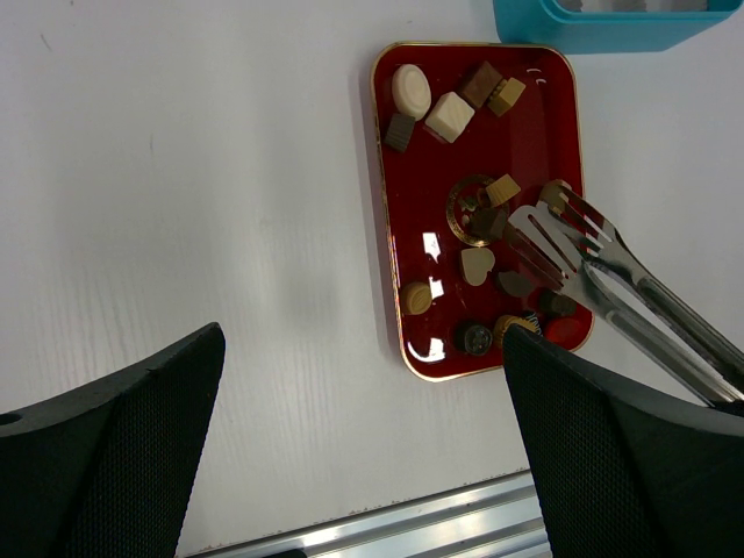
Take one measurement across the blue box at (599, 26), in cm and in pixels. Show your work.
Real span ≈ 17.1 cm
Opposite edges: (496, 26), (710, 26)
Span in pixels = 710 - 496 = 214 px
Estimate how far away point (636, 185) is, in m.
0.394
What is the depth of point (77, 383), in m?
0.277
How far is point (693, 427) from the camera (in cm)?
6.8
